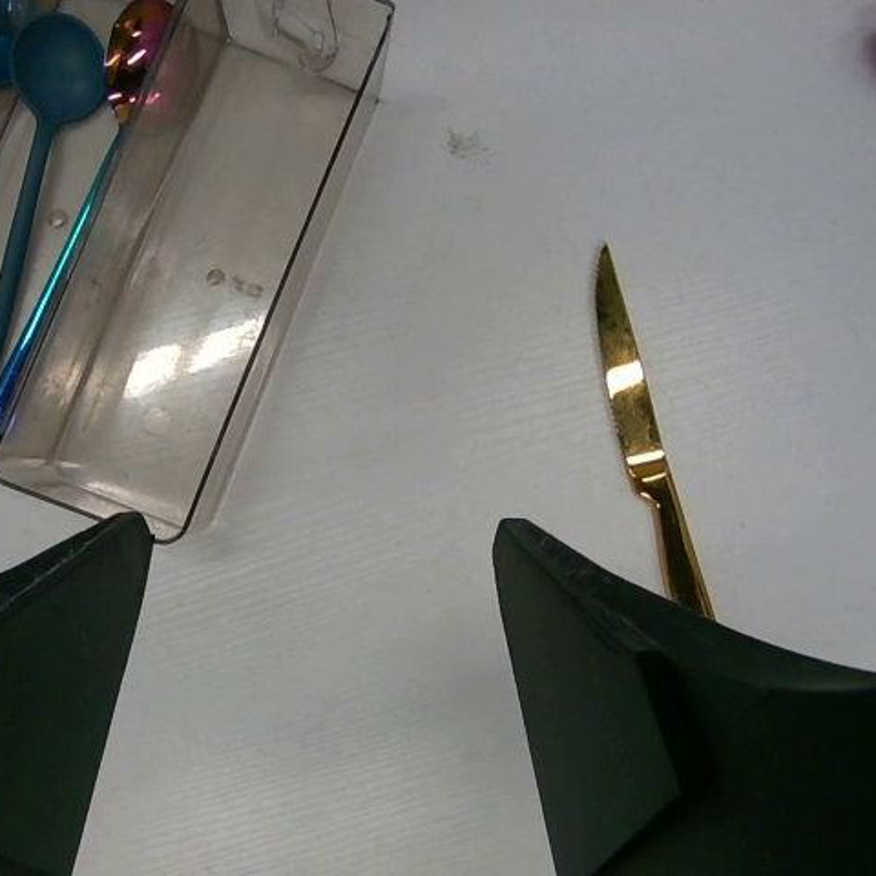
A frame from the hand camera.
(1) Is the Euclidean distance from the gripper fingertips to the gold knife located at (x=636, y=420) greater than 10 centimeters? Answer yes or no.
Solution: Yes
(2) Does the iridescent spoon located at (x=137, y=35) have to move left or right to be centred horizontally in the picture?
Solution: Right
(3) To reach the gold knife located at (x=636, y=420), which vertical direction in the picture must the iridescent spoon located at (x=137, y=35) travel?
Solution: Down
